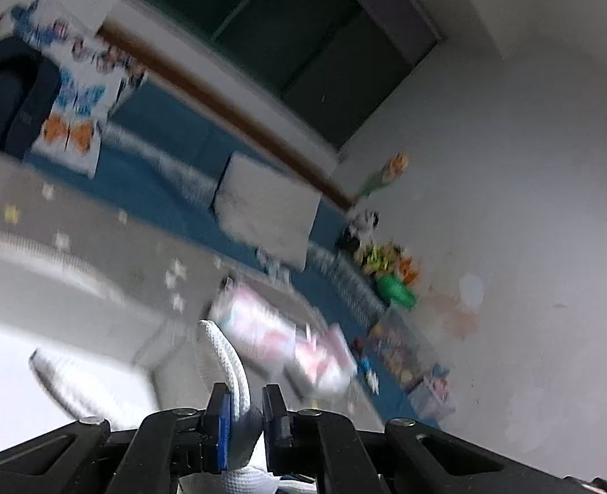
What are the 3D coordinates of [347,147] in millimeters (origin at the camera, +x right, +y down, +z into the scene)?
(362, -797, 3320)

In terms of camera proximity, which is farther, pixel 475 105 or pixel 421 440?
pixel 475 105

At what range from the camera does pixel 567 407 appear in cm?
167.0

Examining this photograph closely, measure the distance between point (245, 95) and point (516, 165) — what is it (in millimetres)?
1742

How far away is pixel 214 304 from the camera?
0.589 m

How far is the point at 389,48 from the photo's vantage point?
3.013 metres

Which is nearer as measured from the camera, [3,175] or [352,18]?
[3,175]

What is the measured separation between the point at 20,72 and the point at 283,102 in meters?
2.090

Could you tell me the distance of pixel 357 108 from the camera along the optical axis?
3.219m

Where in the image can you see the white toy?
(224,364)

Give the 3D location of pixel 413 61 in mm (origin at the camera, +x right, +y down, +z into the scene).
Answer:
(930, -1517, 3159)

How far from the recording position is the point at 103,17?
158.2cm

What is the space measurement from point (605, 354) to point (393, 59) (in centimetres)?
253.4

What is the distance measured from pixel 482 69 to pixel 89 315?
10.408ft

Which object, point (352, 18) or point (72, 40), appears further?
point (352, 18)

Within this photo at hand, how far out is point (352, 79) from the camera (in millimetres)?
3050

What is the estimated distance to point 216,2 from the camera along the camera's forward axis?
2.340 metres

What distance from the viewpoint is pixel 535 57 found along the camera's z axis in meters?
2.484
